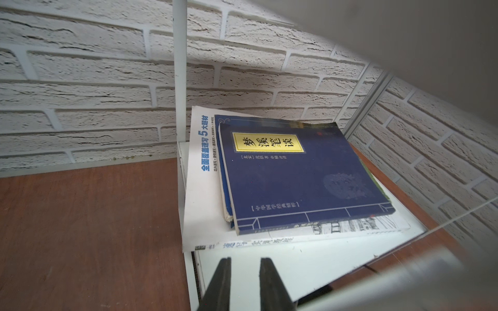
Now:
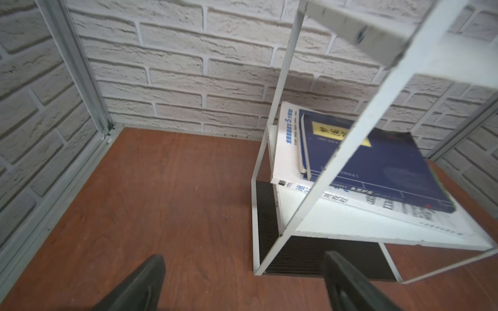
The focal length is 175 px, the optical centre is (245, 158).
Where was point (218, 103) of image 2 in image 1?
[83, 120]
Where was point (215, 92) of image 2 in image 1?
[70, 104]
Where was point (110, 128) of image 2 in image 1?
out of view
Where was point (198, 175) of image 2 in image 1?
[56, 246]
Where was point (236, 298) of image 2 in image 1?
out of view
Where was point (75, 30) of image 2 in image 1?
out of view
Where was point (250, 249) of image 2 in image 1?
out of view
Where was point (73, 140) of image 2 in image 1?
out of view
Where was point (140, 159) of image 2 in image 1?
out of view
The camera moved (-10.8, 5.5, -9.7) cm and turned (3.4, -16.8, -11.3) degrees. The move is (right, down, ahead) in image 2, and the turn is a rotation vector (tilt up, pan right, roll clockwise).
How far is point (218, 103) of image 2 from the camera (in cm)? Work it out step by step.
Same point in image 1: (83, 120)
Lens distortion: small
Corrected for the turn = (83, 120) rotated by (-3.4, 16.8, 11.3) degrees = (168, 116)
Shift in x = 168 - 218 = -50 px
Pixels from centre = 168 - 245 = -77 px
Depth = (focal length * move right - pixels from centre * move ahead) / shift = (175 * (-10.8) - (-77) * (-9.7)) / (-50) = (-1890 - 746.9) / (-50) = -2636.9 / (-50) = 52.7 cm
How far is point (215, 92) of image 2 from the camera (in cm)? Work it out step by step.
Same point in image 1: (70, 104)
Lens distortion: small
Corrected for the turn = (70, 104) rotated by (-3.4, 16.8, 11.3) degrees = (162, 102)
Shift in x = 162 - 215 = -53 px
Pixels from centre = 162 - 245 = -83 px
Depth = (focal length * move right - pixels from centre * move ahead) / shift = (175 * (-10.8) - (-83) * (-9.7)) / (-53) = (-1890 - 805.1) / (-53) = -2695.1 / (-53) = 50.9 cm
